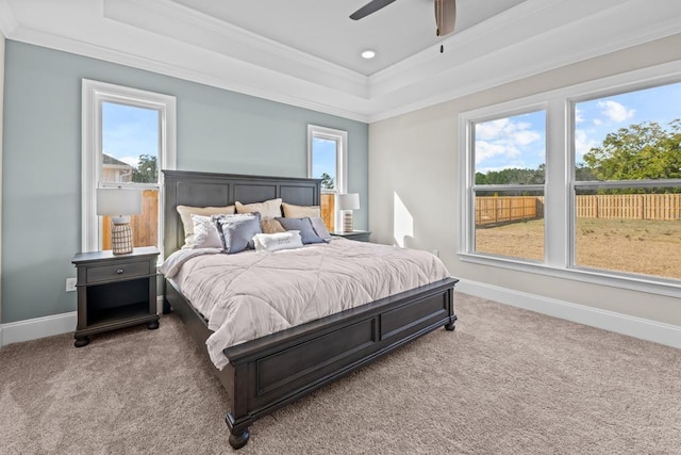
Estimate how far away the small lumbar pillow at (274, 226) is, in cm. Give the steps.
Edges: (262, 230), (285, 230)
Physical span ~ 26.6 cm
Apparent span = 285 - 262 = 23 px
Focal length ~ 320 px
Depth = focal length * physical span / apparent span = 320 * 26.6 / 23 = 370.1 cm
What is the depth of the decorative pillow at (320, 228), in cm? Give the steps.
Edges: (314, 217), (327, 242)
Physical span ~ 34.4 cm
Apparent span = sqrt((327 - 314)**2 + (242 - 217)**2) = 28 px
Depth = focal length * physical span / apparent span = 320 * 34.4 / 28 = 393.1 cm
